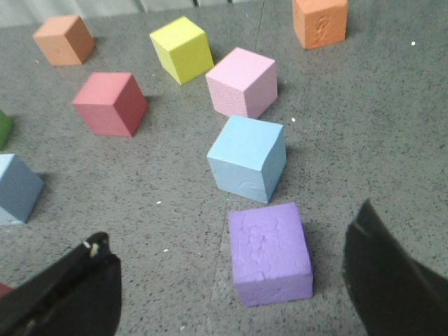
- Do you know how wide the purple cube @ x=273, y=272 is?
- 2.2 in
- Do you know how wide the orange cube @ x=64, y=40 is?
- 3.3 in
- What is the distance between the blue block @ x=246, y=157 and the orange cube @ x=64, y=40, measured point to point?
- 16.2 in
